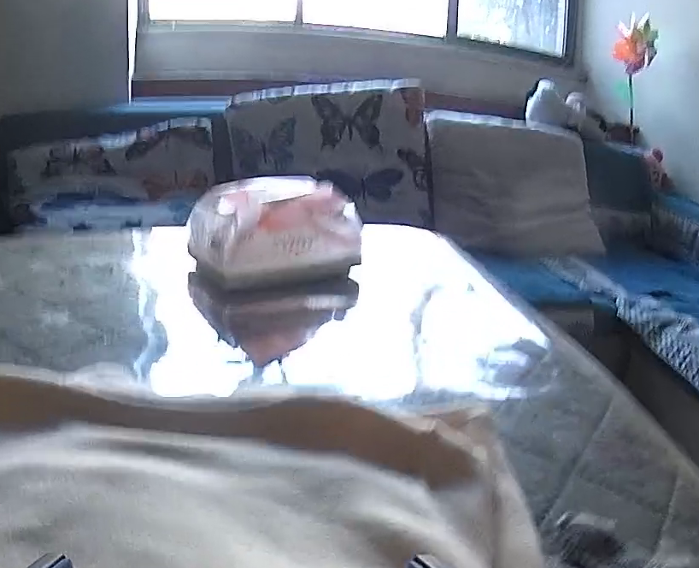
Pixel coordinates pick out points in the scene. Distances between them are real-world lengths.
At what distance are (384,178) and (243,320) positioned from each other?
1.569m

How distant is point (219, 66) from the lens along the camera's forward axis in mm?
2463

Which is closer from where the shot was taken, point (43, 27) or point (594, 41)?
point (43, 27)

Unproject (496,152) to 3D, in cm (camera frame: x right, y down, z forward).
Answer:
(48.1, -43.5, 200.9)

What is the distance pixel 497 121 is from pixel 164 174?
1.087 m

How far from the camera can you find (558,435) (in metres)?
0.307

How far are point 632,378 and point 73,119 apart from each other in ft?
5.701

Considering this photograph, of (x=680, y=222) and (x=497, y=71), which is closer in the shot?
(x=680, y=222)

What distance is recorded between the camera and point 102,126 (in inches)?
70.17

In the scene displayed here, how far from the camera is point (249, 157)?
1834 mm

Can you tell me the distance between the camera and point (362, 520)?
0.196m

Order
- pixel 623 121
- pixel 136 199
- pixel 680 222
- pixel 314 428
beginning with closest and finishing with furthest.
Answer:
1. pixel 314 428
2. pixel 136 199
3. pixel 680 222
4. pixel 623 121

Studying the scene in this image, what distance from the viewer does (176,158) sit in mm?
1781

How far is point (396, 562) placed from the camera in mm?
177

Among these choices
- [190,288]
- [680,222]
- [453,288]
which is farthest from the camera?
[680,222]

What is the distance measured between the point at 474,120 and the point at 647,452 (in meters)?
1.861

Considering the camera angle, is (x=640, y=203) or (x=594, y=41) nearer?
(x=640, y=203)

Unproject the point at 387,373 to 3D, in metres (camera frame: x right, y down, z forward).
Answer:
(0.022, 0.049, 0.355)

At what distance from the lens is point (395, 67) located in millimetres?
2673

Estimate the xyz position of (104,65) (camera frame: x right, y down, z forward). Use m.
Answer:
(-0.745, -0.734, 1.861)

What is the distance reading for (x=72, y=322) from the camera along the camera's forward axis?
0.385 meters

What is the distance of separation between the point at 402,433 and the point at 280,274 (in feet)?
0.800

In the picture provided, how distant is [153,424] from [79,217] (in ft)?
4.847
